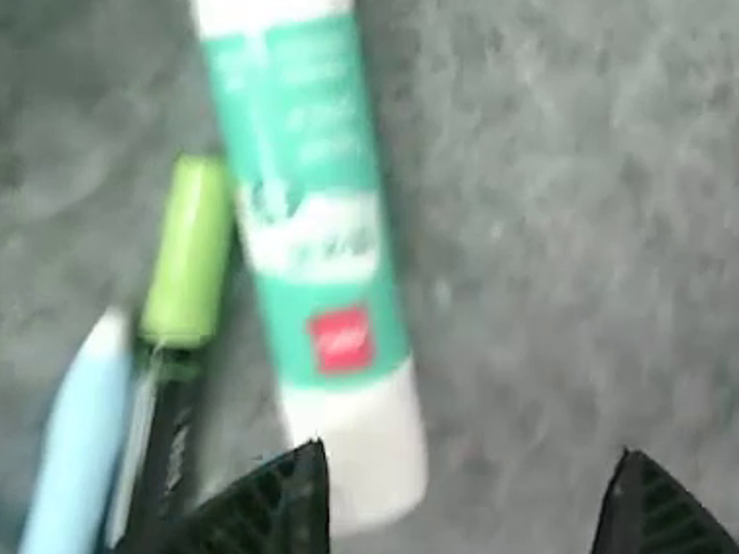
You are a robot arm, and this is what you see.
1. Between the glue stick at <300, 239> and the green-capped pen at <183, 257>, what's the distance? I need it in centimetres. Number only.
1.9
2. Where along the depth axis is the glue stick at <300, 239>, counting from the camera? I need it in centimetres. Number only.
11.8
3. Can you tell how far the green-capped pen at <183, 257> is from the camera? I need it in centimetres. Number only.
12.7
4. The point at <720, 49> is how far from the camera? I need it in centimetres. Number only.
13.4
5. I want to know how far the point at <275, 243> is from the camera. I need it in centimetres. Number only.
11.9
6. Please tell me the depth of the point at <492, 423> as seen from the camera. I need it in centimetres. Number only.
14.6
7. Estimate the distance from the camera to the point at <685, 91>. I need it in centimetres. Number only.
13.5
8. distance from the point at <720, 49> to the point at <275, 243>? I need it in centimetres. Number only.
7.3
